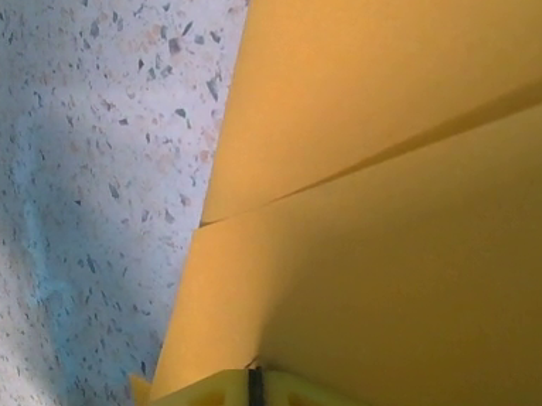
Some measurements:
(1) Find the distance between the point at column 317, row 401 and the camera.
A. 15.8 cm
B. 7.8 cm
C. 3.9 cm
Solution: B.
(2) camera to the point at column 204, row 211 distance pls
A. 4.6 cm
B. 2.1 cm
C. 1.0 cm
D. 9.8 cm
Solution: D.
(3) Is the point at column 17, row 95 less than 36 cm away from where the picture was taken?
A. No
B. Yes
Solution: B.
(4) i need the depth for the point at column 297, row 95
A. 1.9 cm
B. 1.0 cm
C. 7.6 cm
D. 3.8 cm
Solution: C.
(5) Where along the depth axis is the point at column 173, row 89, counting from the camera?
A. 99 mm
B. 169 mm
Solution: A.
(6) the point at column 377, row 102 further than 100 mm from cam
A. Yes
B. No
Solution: B.
